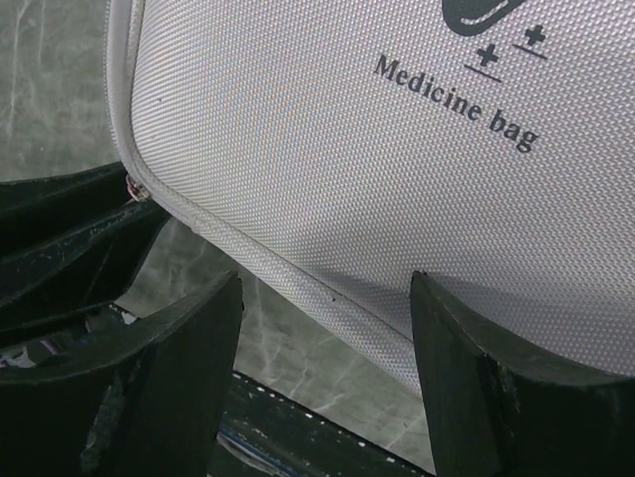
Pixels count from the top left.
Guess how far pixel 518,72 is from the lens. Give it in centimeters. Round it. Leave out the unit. 11
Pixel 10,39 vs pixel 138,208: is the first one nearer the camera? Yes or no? no
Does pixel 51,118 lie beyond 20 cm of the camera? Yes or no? yes
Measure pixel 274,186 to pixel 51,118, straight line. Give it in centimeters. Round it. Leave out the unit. 30
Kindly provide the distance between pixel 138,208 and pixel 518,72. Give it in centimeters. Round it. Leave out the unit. 17
